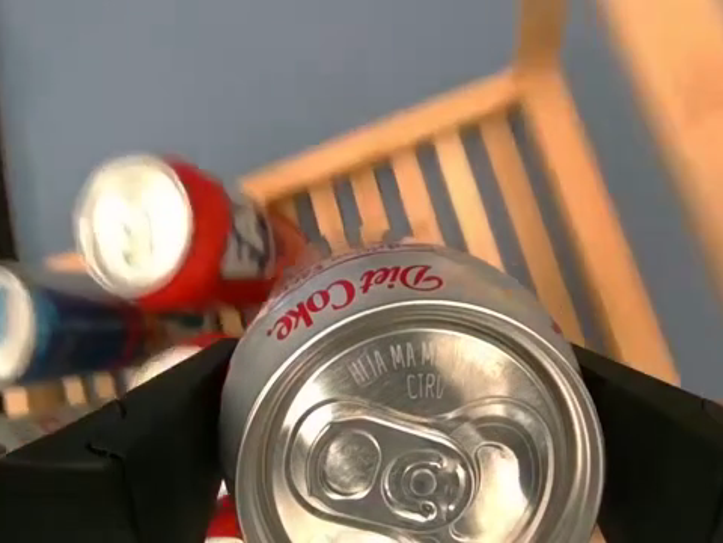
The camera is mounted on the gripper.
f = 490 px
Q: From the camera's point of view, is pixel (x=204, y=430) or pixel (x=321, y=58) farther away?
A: Pixel (x=321, y=58).
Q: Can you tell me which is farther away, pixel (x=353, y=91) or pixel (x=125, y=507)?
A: Pixel (x=353, y=91).
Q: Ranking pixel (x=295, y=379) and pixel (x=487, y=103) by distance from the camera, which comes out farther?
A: Pixel (x=487, y=103).
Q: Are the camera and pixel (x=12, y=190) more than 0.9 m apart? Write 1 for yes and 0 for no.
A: 0
